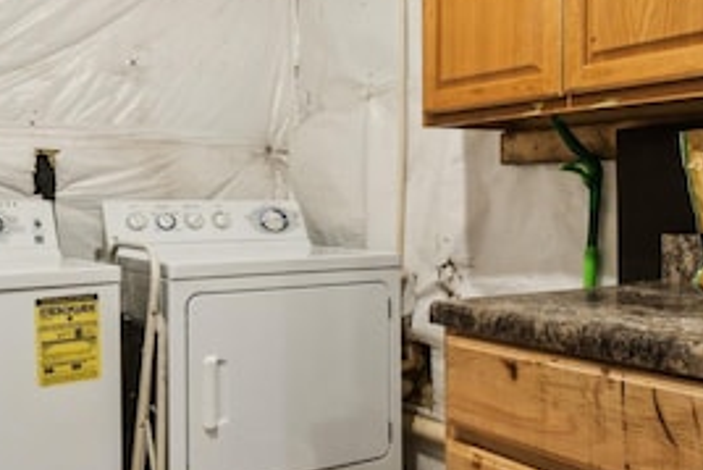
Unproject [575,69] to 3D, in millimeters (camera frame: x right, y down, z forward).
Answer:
(418, -313, 1471)

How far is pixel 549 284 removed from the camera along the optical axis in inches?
78.3

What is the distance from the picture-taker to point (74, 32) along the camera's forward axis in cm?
252

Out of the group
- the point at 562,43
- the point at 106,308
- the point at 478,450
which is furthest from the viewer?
the point at 106,308

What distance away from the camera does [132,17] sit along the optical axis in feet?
8.61

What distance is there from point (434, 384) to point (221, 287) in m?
0.77

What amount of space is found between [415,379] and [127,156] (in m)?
1.21

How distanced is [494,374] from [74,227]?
1.76 metres

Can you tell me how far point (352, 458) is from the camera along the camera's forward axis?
7.24 ft

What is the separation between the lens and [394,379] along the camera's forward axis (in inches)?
90.3

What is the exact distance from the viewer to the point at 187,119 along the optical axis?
2.75 metres

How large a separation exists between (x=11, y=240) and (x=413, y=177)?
115 centimetres

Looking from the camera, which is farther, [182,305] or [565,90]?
[182,305]

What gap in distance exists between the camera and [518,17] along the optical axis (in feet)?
5.19

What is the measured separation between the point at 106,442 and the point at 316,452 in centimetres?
57

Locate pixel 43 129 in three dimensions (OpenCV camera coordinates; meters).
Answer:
(-1.00, -0.34, 2.49)

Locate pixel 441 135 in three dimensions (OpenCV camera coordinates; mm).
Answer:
(258, -294, 2272)

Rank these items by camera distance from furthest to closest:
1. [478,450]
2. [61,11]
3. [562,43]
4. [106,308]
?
[61,11]
[106,308]
[562,43]
[478,450]

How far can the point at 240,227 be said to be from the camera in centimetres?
247

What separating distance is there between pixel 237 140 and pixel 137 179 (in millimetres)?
410

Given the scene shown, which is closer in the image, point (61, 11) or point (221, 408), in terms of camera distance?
point (221, 408)

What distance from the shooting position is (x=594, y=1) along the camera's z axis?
143cm

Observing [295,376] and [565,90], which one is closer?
[565,90]
